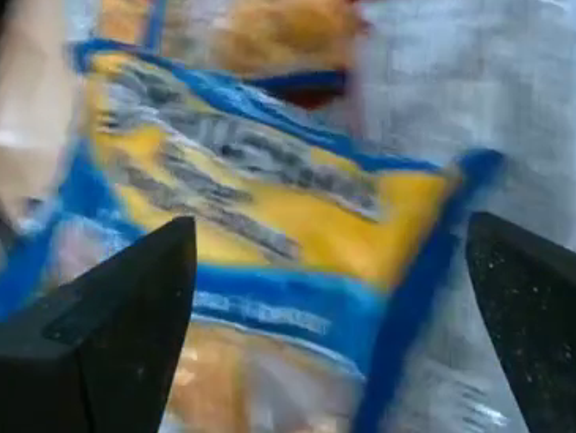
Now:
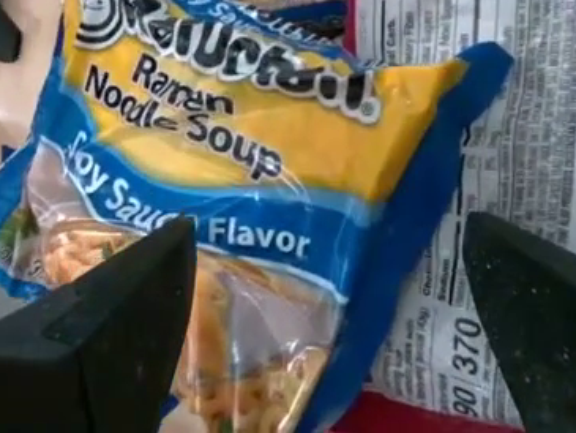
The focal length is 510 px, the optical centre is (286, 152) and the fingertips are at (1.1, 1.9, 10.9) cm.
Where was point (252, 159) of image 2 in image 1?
[271, 245]
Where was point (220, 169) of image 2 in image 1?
[242, 251]
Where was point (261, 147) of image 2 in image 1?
[279, 235]
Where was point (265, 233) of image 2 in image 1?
[286, 311]
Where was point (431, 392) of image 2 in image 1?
out of view
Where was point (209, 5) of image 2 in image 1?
[226, 95]
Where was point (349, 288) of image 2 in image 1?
[366, 365]
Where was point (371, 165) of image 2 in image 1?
[380, 256]
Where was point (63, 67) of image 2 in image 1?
[91, 149]
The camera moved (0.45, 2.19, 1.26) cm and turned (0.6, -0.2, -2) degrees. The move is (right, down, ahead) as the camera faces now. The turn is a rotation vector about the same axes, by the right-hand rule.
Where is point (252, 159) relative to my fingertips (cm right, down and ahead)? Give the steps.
Match in image 1: (271, 245)
Lens distortion: small
Without the rotation = (271, 245) rotated by (-0.6, 0.2, 2) degrees = (269, 250)
Shift in y = 250 − 159 = 91 px
Pixels from centre = 250 − 152 = 98 px
Depth = (focal length × move down − pixels from centre × move ahead) ÷ shift = (510 × 2.19 − 98 × 1.26) ÷ 91 = (1116.9 − 123.48) ÷ 91 = 993.42 ÷ 91 = 10.9 cm
Right of the camera = (x − centre x) × depth ÷ focal length = (252 − 286) × 10.9 ÷ 510 = -0.7 cm
Down from the camera = (y − centre y) × depth ÷ focal length = (159 − 152) × 10.9 ÷ 510 = 0.1 cm
From the fingertips = (right, down, depth) − fingertips = (-0.7, 0.1, 10.9) − (1.1, 1.9, 10.9) = (-1.8, -1.8, 0.0) cm
Would closing now pinch that exact spot? maybe
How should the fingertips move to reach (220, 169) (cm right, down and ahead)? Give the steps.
Match in image 1: (242, 251)
Lens distortion: small
Without the rotation = (242, 251) rotated by (-0.6, 0.2, 2) degrees = (240, 255)
Shift in y = 255 − 169 = 86 px
Pixels from centre = 255 − 152 = 103 px
Depth = (focal length × move down − pixels from centre × move ahead) ÷ shift = (510 × 2.19 − 103 × 1.26) ÷ 86 = (1116.9 − 129.78) ÷ 86 = 987.12 ÷ 86 = 11.5 cm
Right of the camera = (x − centre x) × depth ÷ focal length = (220 − 286) × 11.5 ÷ 510 = -1.5 cm
Down from the camera = (y − centre y) × depth ÷ focal length = (169 − 152) × 11.5 ÷ 510 = 0.4 cm
From the fingertips = (right, down, depth) − fingertips = (-1.5, 0.4, 11.5) − (1.1, 1.9, 10.9) = (-2.6, -1.5, 0.6) cm
Would closing now pinch that exact spot? maybe
